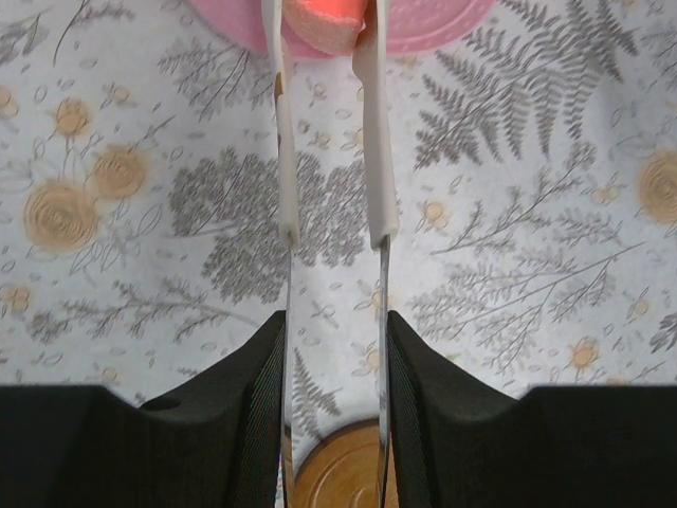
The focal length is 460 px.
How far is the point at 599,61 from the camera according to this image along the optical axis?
27.5 centimetres

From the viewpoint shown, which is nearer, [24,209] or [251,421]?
[251,421]

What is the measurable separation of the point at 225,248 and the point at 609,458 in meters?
0.248

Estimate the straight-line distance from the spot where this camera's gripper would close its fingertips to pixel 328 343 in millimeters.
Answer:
127

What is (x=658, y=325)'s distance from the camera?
0.942 ft

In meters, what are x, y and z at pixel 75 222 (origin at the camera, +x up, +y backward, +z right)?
(0.017, -0.256, -0.147)

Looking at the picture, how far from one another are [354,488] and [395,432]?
18.5 centimetres

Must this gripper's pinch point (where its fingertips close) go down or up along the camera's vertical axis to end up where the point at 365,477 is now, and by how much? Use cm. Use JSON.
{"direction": "down", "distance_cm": 11.4}

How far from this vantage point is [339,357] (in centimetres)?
27.2

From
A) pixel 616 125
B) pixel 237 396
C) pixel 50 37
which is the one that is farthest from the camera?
pixel 616 125

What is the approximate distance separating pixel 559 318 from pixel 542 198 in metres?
0.076

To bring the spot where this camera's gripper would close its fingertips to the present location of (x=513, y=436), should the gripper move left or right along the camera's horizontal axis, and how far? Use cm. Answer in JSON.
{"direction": "right", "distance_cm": 1.7}

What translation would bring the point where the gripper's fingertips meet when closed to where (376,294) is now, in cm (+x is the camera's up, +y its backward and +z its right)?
(-0.4, -12.2, 2.2)

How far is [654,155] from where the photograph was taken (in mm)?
281

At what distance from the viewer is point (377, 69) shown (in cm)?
16.7

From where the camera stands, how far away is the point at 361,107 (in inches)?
10.43

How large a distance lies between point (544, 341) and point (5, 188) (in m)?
0.327

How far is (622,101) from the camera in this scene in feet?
0.909

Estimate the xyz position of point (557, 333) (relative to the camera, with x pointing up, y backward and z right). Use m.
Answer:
(-0.050, -0.282, 0.138)

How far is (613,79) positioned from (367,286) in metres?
0.198

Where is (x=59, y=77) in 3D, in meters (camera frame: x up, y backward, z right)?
(0.097, -0.251, -0.153)

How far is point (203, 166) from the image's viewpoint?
260 millimetres

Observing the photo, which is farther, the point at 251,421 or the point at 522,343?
the point at 522,343

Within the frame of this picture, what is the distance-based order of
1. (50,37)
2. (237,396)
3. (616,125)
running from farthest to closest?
(616,125) → (50,37) → (237,396)

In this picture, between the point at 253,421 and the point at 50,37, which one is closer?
the point at 253,421

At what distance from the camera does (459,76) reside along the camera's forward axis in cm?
26.8

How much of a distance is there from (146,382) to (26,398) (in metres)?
0.254
